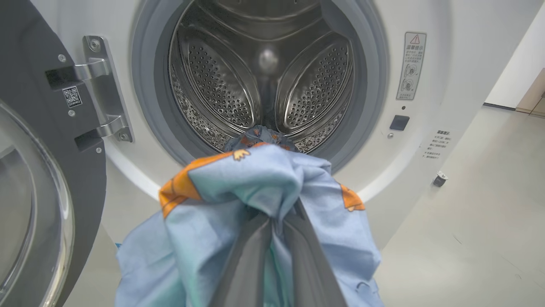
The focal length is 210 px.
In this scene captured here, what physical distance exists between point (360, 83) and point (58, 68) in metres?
0.348

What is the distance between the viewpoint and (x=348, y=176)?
0.347 metres

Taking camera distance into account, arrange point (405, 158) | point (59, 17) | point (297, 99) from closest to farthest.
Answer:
point (59, 17)
point (405, 158)
point (297, 99)

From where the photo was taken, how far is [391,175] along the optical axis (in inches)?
13.26

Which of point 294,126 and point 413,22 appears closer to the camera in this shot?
point 413,22

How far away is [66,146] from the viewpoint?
22.8cm

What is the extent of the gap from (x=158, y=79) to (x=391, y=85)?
0.309 m

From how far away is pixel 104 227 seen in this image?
1.300 feet

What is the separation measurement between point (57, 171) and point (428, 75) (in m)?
0.393

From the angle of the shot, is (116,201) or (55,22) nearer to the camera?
(55,22)

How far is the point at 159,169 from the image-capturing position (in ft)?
1.118

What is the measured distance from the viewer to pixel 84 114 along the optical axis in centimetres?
24.5

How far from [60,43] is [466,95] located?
47.5 centimetres

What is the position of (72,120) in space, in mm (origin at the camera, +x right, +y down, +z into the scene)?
(-233, -49, 232)

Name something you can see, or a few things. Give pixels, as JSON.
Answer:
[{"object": "washing machine door", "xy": [46, 162]}, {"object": "held clothes", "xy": [255, 188]}]

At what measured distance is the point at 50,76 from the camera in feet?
0.675

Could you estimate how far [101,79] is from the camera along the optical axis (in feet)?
0.869

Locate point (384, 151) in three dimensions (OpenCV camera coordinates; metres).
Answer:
(0.172, -0.017, 0.318)
